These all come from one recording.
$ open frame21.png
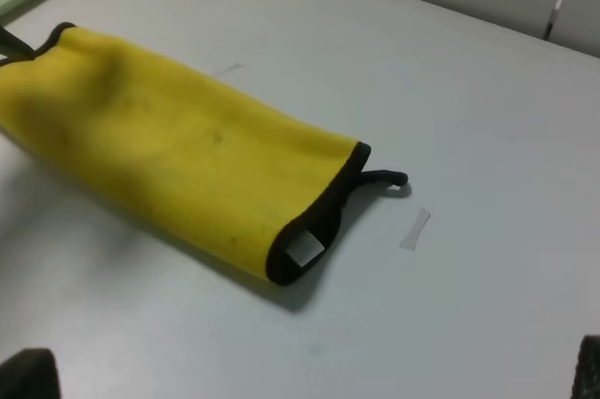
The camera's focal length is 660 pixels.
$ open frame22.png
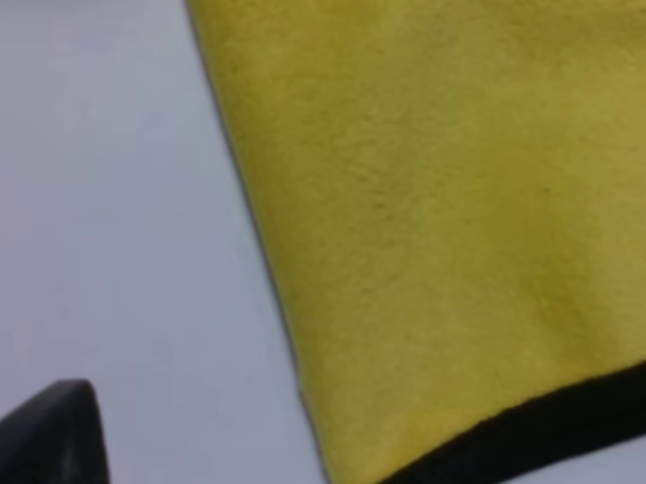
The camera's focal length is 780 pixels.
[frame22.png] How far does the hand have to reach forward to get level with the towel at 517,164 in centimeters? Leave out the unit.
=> 9.2
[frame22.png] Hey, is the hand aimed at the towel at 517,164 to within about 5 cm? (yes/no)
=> yes
